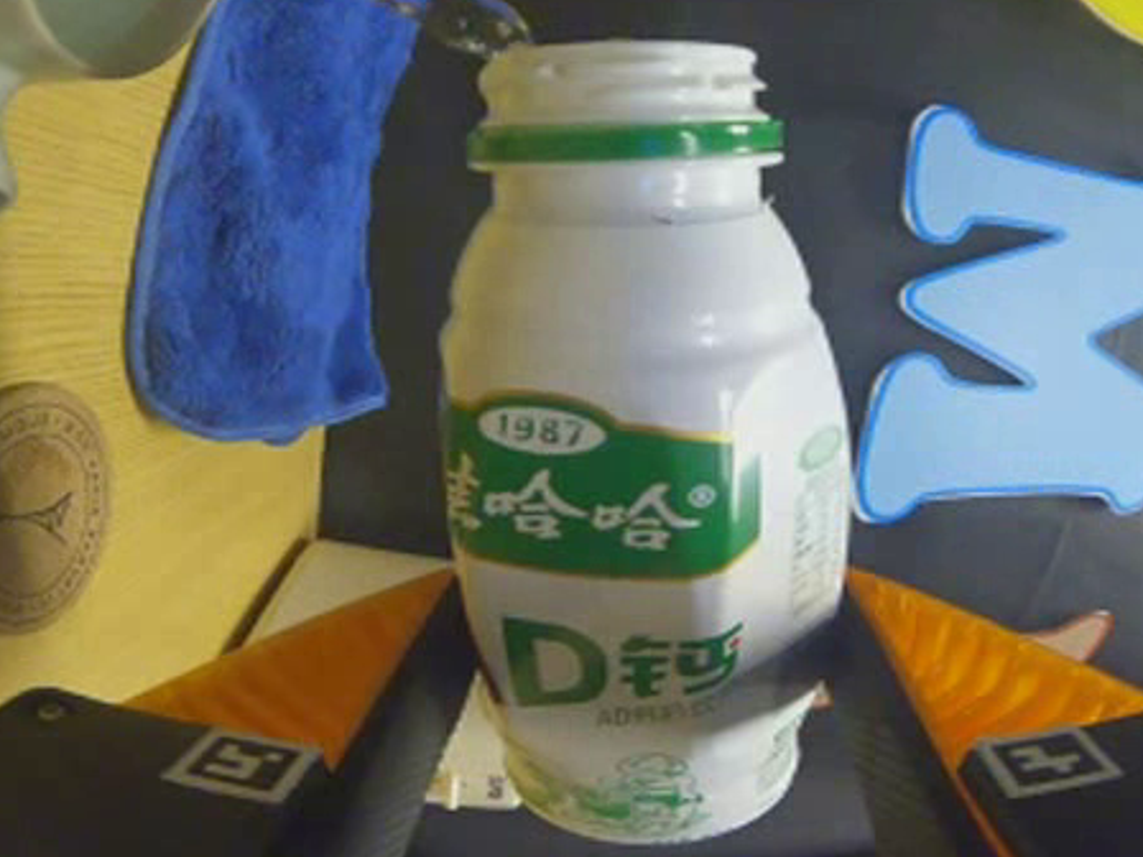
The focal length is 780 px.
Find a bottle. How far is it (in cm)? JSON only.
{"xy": [641, 373], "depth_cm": 9.1}
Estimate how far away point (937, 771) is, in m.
0.072
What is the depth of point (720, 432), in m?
0.092
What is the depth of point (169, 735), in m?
0.069
